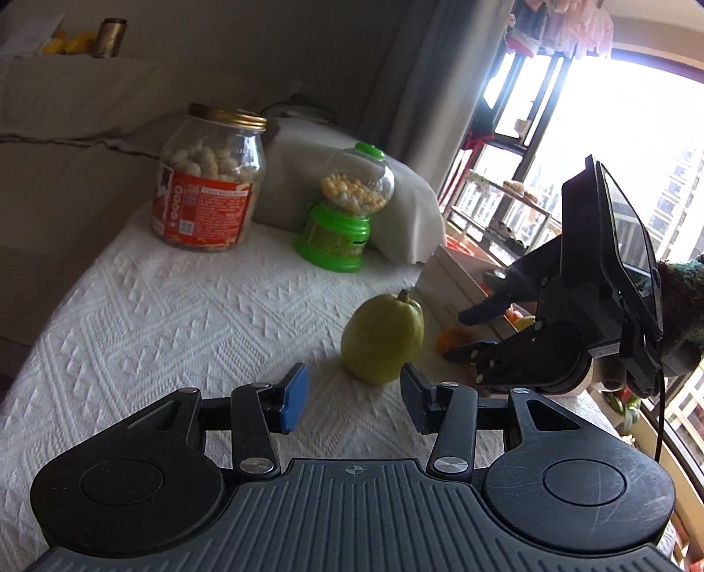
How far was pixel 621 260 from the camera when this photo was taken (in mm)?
121

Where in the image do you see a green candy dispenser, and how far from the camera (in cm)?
(347,211), 36.9 cm

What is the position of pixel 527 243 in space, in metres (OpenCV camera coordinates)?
(1.154, -0.306, 1.944)

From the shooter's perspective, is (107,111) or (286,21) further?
(286,21)

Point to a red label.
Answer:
(207, 185)

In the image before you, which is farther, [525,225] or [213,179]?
[525,225]

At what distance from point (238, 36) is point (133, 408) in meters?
1.186

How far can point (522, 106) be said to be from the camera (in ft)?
7.681

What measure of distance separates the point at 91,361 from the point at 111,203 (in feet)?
1.444

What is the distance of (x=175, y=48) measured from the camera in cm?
74.6

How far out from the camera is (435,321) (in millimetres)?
373

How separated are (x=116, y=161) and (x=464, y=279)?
790 mm

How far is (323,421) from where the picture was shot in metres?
0.197

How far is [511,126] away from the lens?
247.9 centimetres

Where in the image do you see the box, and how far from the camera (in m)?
[458,276], 0.356 m

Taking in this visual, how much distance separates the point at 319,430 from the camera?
18.9cm

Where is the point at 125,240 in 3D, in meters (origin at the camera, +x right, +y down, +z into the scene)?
(-0.224, -0.049, 0.266)

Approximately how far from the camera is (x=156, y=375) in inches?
6.72

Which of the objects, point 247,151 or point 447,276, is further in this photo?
point 447,276

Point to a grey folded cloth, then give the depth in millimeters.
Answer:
[412, 209], 421 millimeters

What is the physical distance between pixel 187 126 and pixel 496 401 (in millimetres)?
328

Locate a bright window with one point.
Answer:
[615, 131]

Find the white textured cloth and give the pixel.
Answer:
(176, 316)
